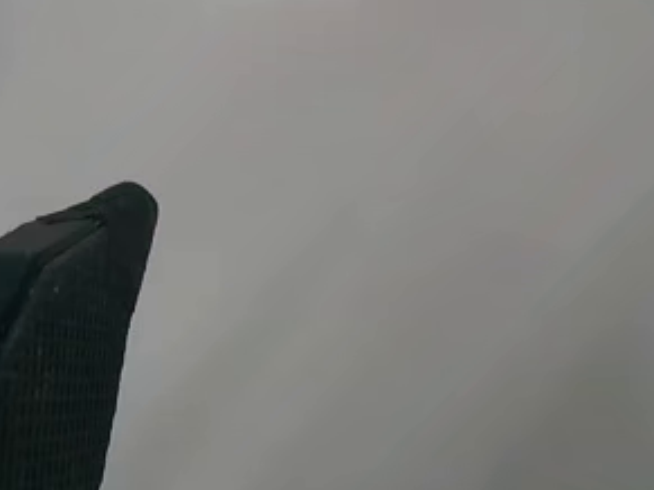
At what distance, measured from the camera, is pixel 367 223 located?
212 mm

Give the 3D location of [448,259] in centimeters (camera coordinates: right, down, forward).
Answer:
(2.8, 0.3, 20.4)

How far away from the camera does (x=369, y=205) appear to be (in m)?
0.214

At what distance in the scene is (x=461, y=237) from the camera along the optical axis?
20.6cm

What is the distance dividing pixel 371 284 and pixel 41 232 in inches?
4.86

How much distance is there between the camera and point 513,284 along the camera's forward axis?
7.77 inches

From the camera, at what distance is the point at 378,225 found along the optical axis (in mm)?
211

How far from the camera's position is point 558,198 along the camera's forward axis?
8.18 inches

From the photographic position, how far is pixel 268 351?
7.69 inches

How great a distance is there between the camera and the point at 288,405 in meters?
0.188

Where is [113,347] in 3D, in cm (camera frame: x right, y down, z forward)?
(-2.1, 1.0, 9.2)

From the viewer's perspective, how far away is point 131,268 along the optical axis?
0.322ft

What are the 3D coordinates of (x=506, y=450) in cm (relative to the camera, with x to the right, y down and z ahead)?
(3.6, 4.0, 17.8)
